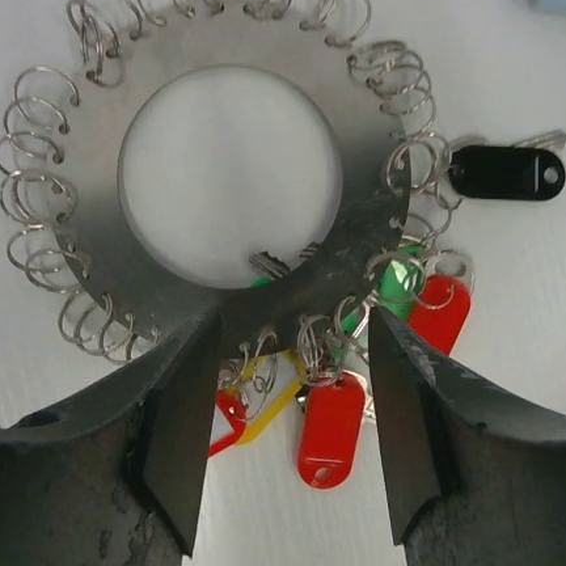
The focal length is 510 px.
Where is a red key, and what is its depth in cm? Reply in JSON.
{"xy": [229, 412], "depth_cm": 19.7}
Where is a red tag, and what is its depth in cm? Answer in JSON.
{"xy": [337, 405], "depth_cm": 19.6}
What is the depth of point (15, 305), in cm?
19.4
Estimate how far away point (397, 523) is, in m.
0.107
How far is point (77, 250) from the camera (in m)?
0.193
